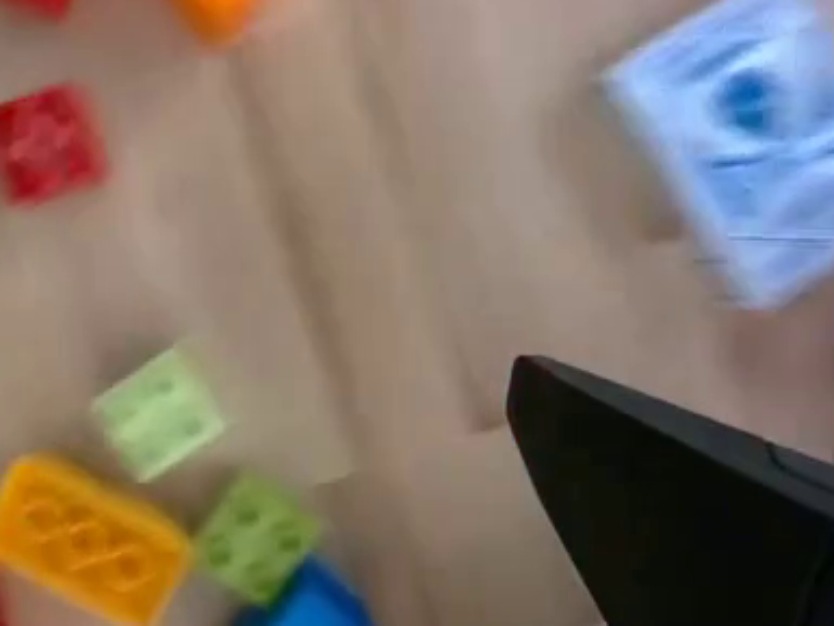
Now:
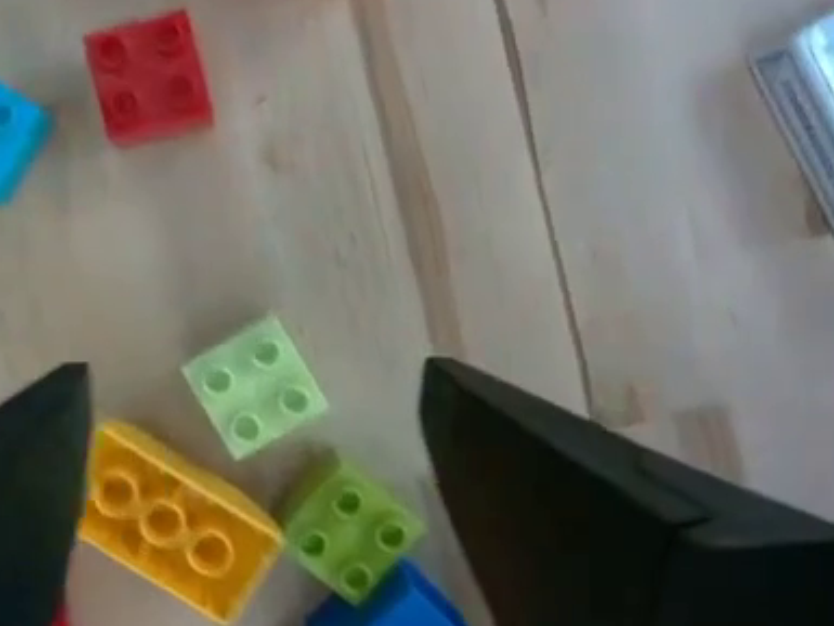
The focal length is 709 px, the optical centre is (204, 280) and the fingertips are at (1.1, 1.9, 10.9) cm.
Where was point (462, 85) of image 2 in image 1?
[329, 130]
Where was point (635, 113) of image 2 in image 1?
[487, 140]
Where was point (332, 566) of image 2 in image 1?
[240, 574]
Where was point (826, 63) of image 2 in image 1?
[642, 92]
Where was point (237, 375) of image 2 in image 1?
[140, 406]
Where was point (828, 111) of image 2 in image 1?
[650, 133]
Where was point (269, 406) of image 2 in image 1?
[171, 432]
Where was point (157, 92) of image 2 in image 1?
[52, 156]
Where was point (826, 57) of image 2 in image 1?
[642, 86]
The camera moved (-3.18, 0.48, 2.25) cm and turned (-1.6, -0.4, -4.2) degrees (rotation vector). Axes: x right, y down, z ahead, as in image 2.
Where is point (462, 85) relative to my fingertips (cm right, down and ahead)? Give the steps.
Match in image 1: (329, 130)
Lens distortion: small
With the camera's turn undone = (329, 130) rotated by (1.6, 0.4, 4.2) degrees = (346, 119)
Shift in x = 346 − 462 = -116 px
Pixels from centre = 346 − 204 = 142 px
Depth = (focal length × move right − pixels from centre × move ahead) / shift = (709 × (-3.18) − 142 × 2.25) / (-116) = (-2254.62 − 319.5) / (-116) = -2574.12 / (-116) = 22.2 cm
Right of the camera = (x − centre x) × depth / focal length = (462 − 204) × 22.2 / 709 = 8.1 cm
Down from the camera = (y − centre y) × depth / focal length = (85 − 280) × 22.2 / 709 = -6.1 cm
Offset = (right, down, depth) − fingertips = (8.1, -6.1, 22.2) − (1.1, 1.9, 10.9) = (7.0, -8.0, 11.3) cm
Between the fingers? no
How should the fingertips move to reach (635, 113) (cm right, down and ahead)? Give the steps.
Match in image 1: (487, 140)
Lens distortion: small
With the camera's turn undone = (487, 140) rotated by (1.6, 0.4, 4.2) degrees = (505, 140)
Shift in x = 505 − 635 = -130 px
Pixels from centre = 505 − 204 = 301 px
Depth = (focal length × move right − pixels from centre × move ahead) / shift = (709 × (-3.18) − 301 × 2.25) / (-130) = (-2254.62 − 677.25) / (-130) = -2931.87 / (-130) = 22.6 cm
Right of the camera ≈ 14.0 cm
Down from the camera ≈ -5.4 cm
Offset = (right, down, depth) − fingertips = (14.0, -5.4, 22.6) − (1.1, 1.9, 10.9) = (12.9, -7.3, 11.7) cm
Between the fingers? no
